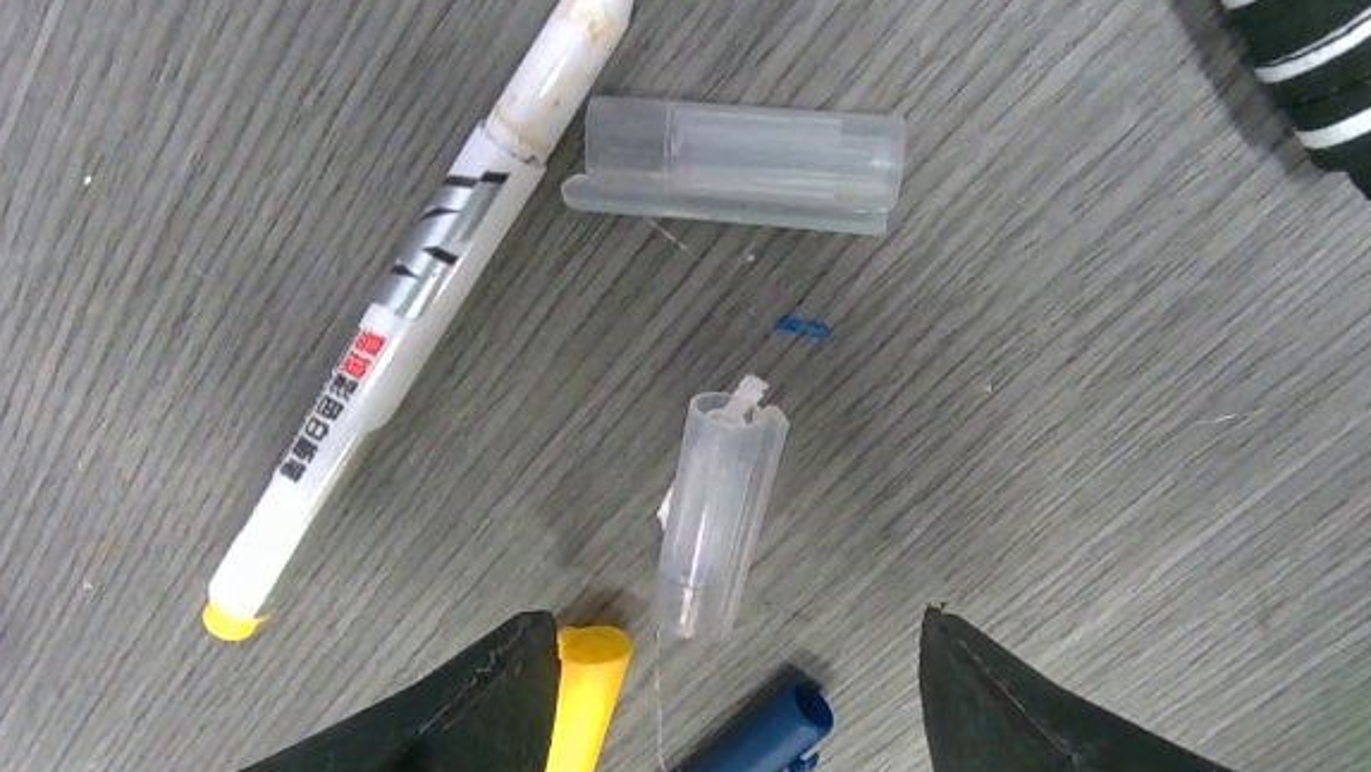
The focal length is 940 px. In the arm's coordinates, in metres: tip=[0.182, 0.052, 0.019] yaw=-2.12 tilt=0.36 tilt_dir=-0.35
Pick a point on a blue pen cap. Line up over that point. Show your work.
Blue pen cap: pixel (753, 763)
Where the gripper would land: (732, 616)
Gap right in the picture ≈ 0.003 m
Gap up in the picture ≈ -0.032 m
Picture right, in the arm's axes = (cos(yaw), sin(yaw)) = (cos(-2.12), sin(-2.12)) = (-0.522, -0.853)
Picture up, in the arm's axes = (-sin(yaw), cos(yaw)) = (0.853, -0.522)
Move = gap right * picture right + gap up * picture up = 0.003 * (-0.522, -0.853) + (-0.032) * (0.853, -0.522) = (-0.029, 0.014) m
Target = tip + move = (0.182, 0.052) + (-0.029, 0.014) = (0.153, 0.066) m
Length of the move = sqrt((-0.029)^2 + 0.014^2) = 0.032 m
Lined up before the move (within 0.02 m)? 0.032 >= 0.02, so no
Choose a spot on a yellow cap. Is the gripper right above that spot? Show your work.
Yellow cap: pixel (595, 651)
Where the gripper would land: (732, 616)
Gap right in the picture ≈ -0.023 m
Gap up in the picture ≈ -0.008 m
Picture right, in the arm's axes = (cos(yaw), sin(yaw)) = (cos(-2.12), sin(-2.12)) = (-0.522, -0.853)
Picture up, in the arm's axes = (-sin(yaw), cos(yaw)) = (0.853, -0.522)
Move = gap right * picture right + gap up * picture up = -0.023 * (-0.522, -0.853) + (-0.008) * (0.853, -0.522) = (0.005, 0.024) m
Target = tip + move = (0.182, 0.052) + (0.005, 0.024) = (0.187, 0.076) m
Length of the move = sqrt(0.005^2 + 0.024^2) = 0.025 m
Lined up (within 0.02 m)? 0.025 >= 0.02, so no
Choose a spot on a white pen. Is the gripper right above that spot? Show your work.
White pen: pixel (495, 178)
Where the gripper would land: (732, 616)
Gap right in the picture ≈ -0.030 m
Gap up in the picture ≈ 0.068 m
Picture right, in the arm's axes = (cos(yaw), sin(yaw)) = (cos(-2.12), sin(-2.12)) = (-0.522, -0.853)
Picture up, in the arm's axes = (-sin(yaw), cos(yaw)) = (0.853, -0.522)
Move = gap right * picture right + gap up * picture up = -0.030 * (-0.522, -0.853) + 0.068 * (0.853, -0.522) = (0.074, -0.010) m
Target = tip + move = (0.182, 0.052) + (0.074, -0.010) = (0.256, 0.042) m
Length of the move = sqrt(0.074^2 + (-0.010)^2) = 0.075 m
Lined up (within 0.02 m)? 0.075 >= 0.02, so no
